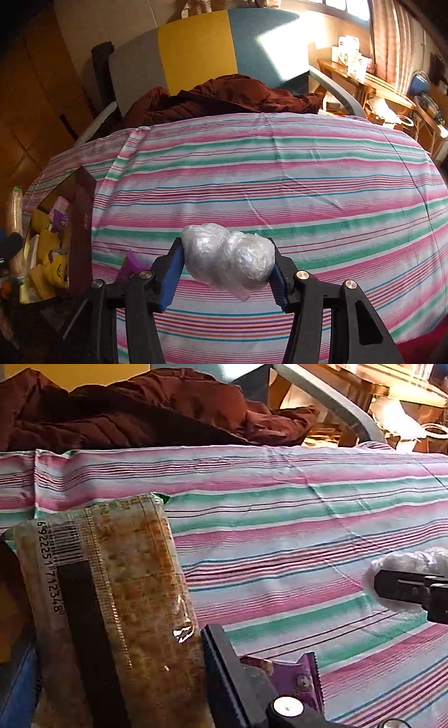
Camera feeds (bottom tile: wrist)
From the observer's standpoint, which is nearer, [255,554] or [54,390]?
[255,554]

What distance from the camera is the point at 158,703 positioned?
0.323 feet

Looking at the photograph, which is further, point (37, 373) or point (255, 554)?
point (37, 373)

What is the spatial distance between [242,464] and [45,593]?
439 mm

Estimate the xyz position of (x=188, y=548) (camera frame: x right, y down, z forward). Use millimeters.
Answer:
(-34, 3, 369)

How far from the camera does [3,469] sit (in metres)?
0.402

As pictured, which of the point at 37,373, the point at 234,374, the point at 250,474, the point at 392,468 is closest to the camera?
the point at 250,474

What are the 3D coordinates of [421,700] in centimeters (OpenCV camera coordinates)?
(18.7, 13.5, 29.5)

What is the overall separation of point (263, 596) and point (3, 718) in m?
0.296

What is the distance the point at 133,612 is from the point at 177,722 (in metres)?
0.034

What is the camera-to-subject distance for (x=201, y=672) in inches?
4.14

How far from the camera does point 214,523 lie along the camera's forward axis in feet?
1.335

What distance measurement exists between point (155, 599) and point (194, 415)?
555 millimetres

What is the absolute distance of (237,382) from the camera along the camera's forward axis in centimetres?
104.3

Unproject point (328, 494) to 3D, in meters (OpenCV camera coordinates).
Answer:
(0.145, -0.068, 0.511)

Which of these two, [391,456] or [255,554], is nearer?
[255,554]

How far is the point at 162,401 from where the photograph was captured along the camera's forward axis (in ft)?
1.959

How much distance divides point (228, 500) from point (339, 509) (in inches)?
5.99

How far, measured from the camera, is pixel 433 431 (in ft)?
3.854

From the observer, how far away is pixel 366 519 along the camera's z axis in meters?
0.487

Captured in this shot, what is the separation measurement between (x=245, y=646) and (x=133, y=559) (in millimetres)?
213

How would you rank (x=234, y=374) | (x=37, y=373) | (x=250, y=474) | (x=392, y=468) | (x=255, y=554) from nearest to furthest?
1. (x=255, y=554)
2. (x=250, y=474)
3. (x=37, y=373)
4. (x=392, y=468)
5. (x=234, y=374)

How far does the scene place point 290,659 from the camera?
305 mm
